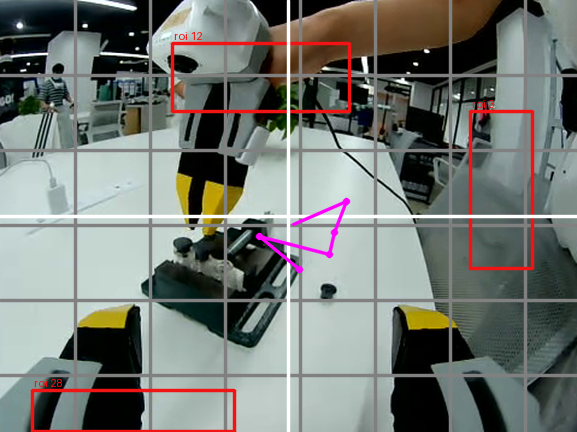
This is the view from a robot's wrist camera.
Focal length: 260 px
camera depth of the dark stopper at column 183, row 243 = 8.7 inches
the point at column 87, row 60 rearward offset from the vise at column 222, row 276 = 131.2 inches
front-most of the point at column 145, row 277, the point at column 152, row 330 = The point at column 152, row 330
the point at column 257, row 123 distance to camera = 6.8 inches
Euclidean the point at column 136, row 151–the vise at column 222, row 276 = 30.4 inches
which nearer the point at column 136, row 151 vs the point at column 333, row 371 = The point at column 333, row 371
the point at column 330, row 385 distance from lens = 6.9 inches
